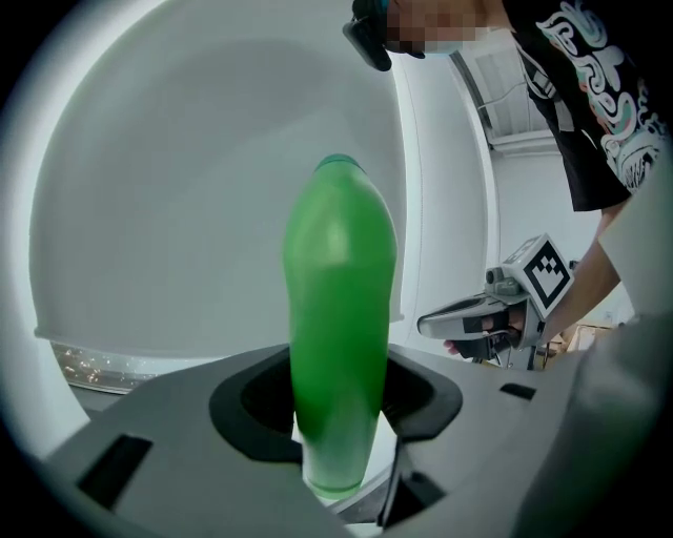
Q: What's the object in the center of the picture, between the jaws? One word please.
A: Bottle
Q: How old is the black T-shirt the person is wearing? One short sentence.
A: I can't tell the shirt's age from a photo.
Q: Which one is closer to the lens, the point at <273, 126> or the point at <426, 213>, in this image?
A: the point at <273, 126>
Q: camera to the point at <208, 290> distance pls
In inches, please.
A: approximately 7 in
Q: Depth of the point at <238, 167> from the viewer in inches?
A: approximately 8 in
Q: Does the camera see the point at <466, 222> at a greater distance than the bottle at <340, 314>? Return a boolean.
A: true
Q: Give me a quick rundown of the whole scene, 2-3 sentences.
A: A fisheye view from a gripper shows a green object held upright between its dark-padded jaws, with a big pale, smooth surface behind it. On the right, someone in a black printed T-shirt holds another handheld device with a black-and-white square marker on it. The person's face is pixelated, and there's a white wall and ceiling behind them.
